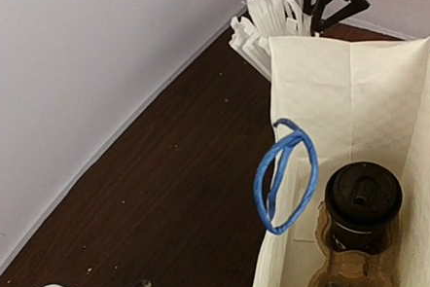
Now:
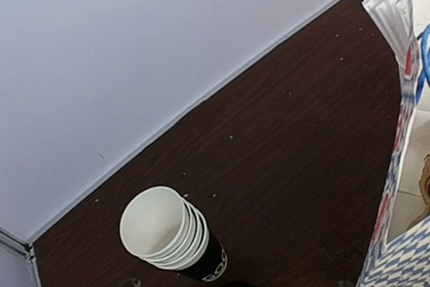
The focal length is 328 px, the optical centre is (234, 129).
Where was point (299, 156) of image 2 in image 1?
[191, 216]
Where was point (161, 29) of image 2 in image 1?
[37, 99]
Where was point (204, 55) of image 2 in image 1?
[86, 117]
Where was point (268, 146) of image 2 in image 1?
[160, 208]
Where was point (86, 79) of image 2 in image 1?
out of view
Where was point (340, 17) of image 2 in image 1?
[223, 53]
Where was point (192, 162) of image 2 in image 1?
[89, 234]
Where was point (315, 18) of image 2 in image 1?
[198, 57]
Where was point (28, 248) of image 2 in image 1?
out of view
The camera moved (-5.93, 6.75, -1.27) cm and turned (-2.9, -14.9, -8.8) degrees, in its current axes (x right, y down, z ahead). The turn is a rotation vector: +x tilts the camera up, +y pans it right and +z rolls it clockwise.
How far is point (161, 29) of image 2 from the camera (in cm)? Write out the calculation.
In image 1: (37, 99)
Lens distortion: too large to triangulate
Depth by eye: about 60.6 cm
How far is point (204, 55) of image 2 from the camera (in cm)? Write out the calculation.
In image 1: (86, 117)
Lens distortion: too large to triangulate
Depth by eye: about 68.9 cm
